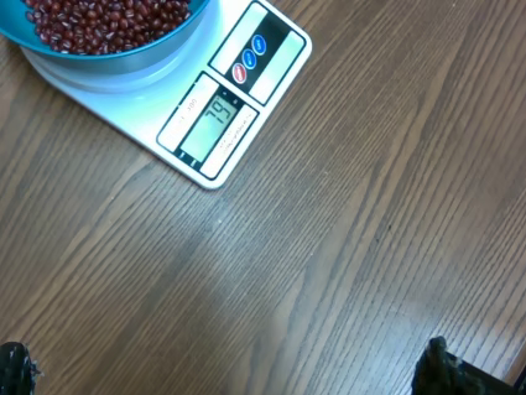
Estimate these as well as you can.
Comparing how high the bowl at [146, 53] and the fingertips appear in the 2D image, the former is higher.
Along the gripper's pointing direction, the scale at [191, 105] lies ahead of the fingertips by 24.8cm.
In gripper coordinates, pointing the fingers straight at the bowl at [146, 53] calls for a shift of 5.0cm left and 5.8cm up.
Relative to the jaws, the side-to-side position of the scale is 2.9cm left.
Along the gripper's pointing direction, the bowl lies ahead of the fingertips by 19.3cm.
